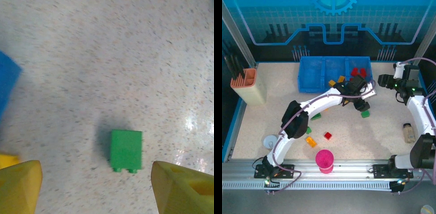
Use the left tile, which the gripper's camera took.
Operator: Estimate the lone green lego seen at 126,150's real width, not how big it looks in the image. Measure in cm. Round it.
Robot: Probably around 3 centimetres.
